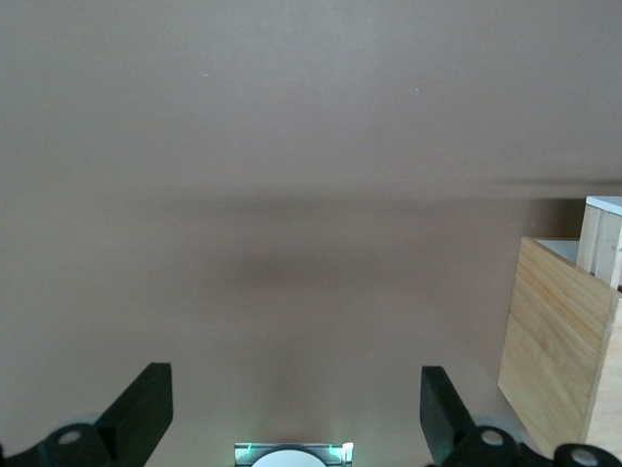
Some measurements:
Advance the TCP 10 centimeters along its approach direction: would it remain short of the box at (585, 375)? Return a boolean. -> True
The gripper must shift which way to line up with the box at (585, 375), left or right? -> Right
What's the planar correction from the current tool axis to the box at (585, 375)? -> Right 29.8 centimeters, down 14.3 centimeters
